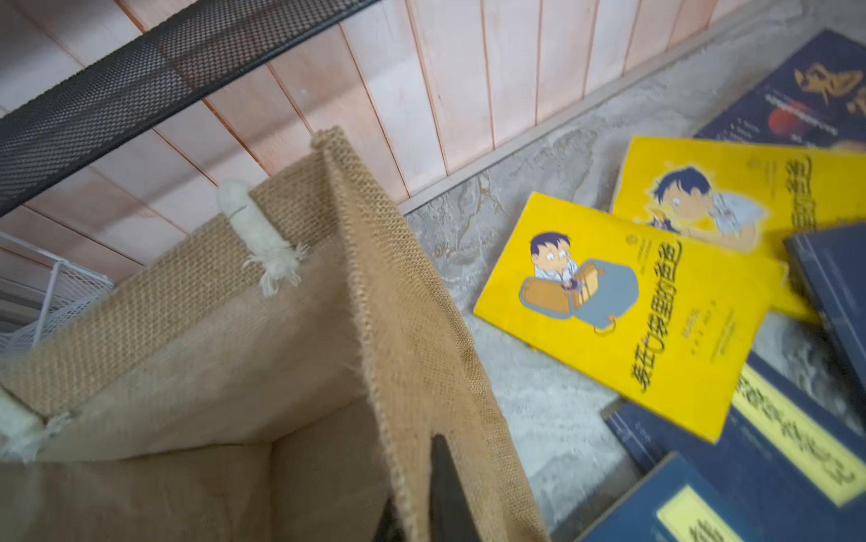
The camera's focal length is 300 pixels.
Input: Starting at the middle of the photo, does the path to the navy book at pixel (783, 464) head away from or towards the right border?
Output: Towards.
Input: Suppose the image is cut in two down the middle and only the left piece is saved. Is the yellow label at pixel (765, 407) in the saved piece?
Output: No.
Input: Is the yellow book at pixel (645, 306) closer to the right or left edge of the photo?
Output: Right.
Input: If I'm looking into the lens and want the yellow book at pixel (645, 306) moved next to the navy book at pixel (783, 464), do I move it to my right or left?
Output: Left.
